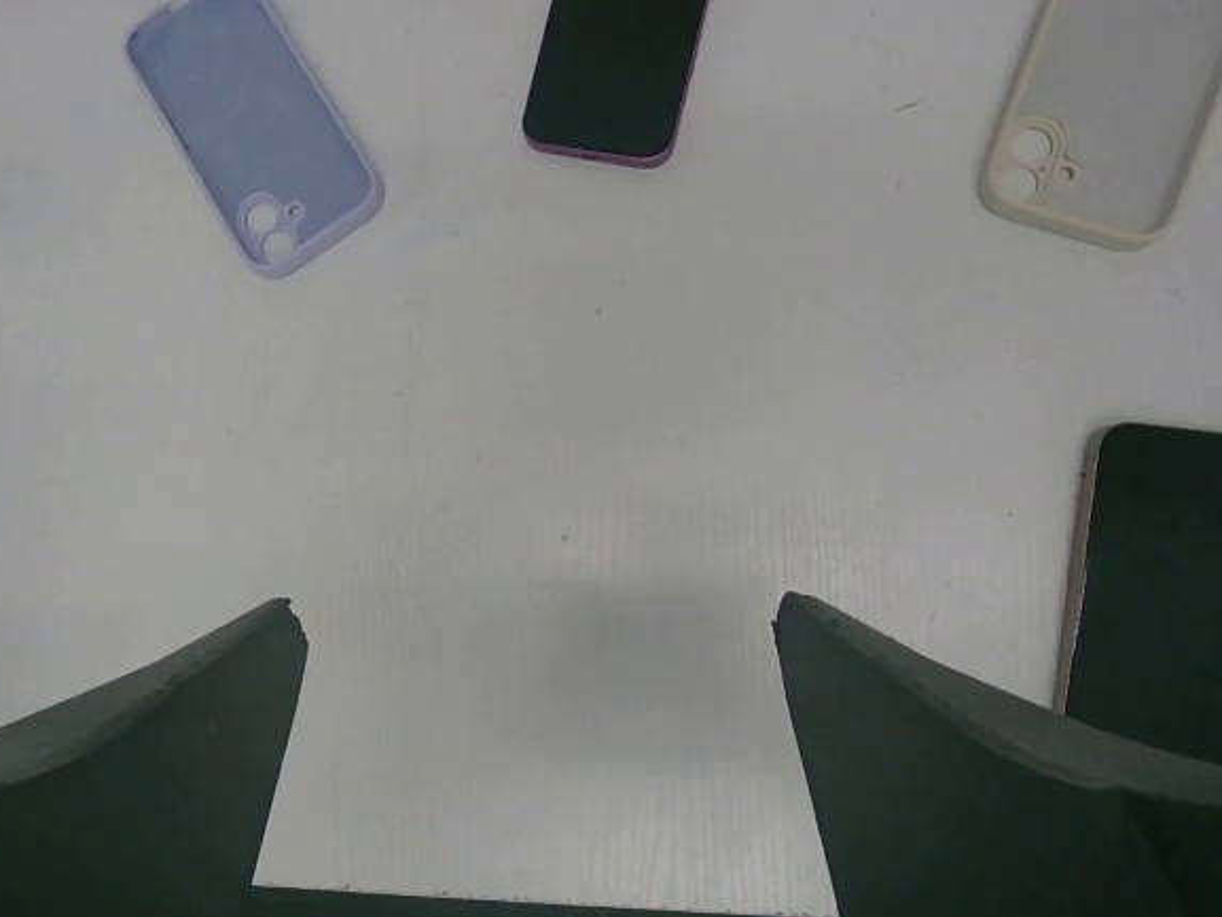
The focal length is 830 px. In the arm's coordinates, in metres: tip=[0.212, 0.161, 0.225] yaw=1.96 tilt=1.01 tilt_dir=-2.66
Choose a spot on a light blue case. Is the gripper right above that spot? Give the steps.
Light blue case: pixel (282, 170)
Where the gripper would land: (623, 616)
Gap right in the image ≈ -0.160 m
Gap up in the image ≈ 0.215 m
Image right, in the arm's axes = (cos(yaw), sin(yaw)) = (cos(1.96), sin(1.96)) = (-0.379, 0.925)
Image up, in the arm's axes = (-sin(yaw), cos(yaw)) = (-0.925, -0.379)
Move = gap right * image right + gap up * image up = -0.160 * (-0.379, 0.925) + 0.215 * (-0.925, -0.379) = (-0.138, -0.229) m
Goal = tip + move = (0.212, 0.161) + (-0.138, -0.229) = (0.074, -0.068) m
Distance to move = sqrt((-0.138)^2 + (-0.229)^2) = 0.267 m
Lined up (within 0.02 m)? 0.267 >= 0.02, so no
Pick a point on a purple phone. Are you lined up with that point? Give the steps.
Purple phone: pixel (617, 58)
Where the gripper would land: (623, 616)
Gap right in the image ≈ 0.003 m
Gap up in the image ≈ 0.252 m
Image right, in the arm's axes = (cos(yaw), sin(yaw)) = (cos(1.96), sin(1.96)) = (-0.379, 0.925)
Image up, in the arm's axes = (-sin(yaw), cos(yaw)) = (-0.925, -0.379)
Move = gap right * image right + gap up * image up = 0.003 * (-0.379, 0.925) + 0.252 * (-0.925, -0.379) = (-0.234, -0.093) m
Goal = tip + move = (0.212, 0.161) + (-0.234, -0.093) = (-0.022, 0.068) m
Distance to move = sqrt((-0.234)^2 + (-0.093)^2) = 0.252 m
Lined up (within 0.02 m)? 0.252 >= 0.02, so no
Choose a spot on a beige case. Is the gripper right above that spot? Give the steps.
Beige case: pixel (1106, 115)
Where the gripper would land: (623, 616)
Gap right in the image ≈ 0.207 m
Gap up in the image ≈ 0.207 m
Image right, in the arm's axes = (cos(yaw), sin(yaw)) = (cos(1.96), sin(1.96)) = (-0.379, 0.925)
Image up, in the arm's axes = (-sin(yaw), cos(yaw)) = (-0.925, -0.379)
Move = gap right * image right + gap up * image up = 0.207 * (-0.379, 0.925) + 0.207 * (-0.925, -0.379) = (-0.270, 0.113) m
Goal = tip + move = (0.212, 0.161) + (-0.270, 0.113) = (-0.058, 0.274) m
Distance to move = sqrt((-0.270)^2 + 0.113^2) = 0.293 m
Lined up (within 0.02 m)? 0.293 >= 0.02, so no
